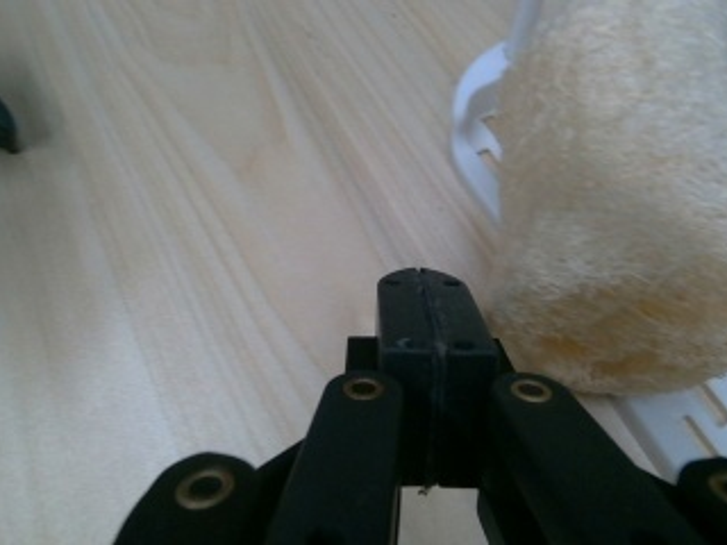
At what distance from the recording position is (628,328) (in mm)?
100

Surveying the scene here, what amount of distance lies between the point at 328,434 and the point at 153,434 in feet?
0.310

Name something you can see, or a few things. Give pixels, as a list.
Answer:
- sponge (657,205)

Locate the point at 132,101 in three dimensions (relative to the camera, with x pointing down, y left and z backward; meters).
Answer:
(-0.064, 0.086, -0.184)

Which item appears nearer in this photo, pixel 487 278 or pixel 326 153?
pixel 487 278

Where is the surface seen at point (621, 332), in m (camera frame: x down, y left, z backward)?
(0.013, -0.054, -0.102)

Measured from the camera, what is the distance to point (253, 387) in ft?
0.454

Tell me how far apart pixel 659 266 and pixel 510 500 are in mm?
53

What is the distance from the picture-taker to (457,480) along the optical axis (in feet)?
0.250

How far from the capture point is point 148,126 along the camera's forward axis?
0.179 meters

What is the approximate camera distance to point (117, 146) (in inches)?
6.95

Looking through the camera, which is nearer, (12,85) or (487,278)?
(487,278)

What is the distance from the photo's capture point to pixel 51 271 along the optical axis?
158 millimetres

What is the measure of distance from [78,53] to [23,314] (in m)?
0.111

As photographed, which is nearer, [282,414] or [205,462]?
[205,462]

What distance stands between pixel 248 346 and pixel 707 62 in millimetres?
128

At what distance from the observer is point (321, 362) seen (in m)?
0.140

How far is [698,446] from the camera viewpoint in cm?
12.4
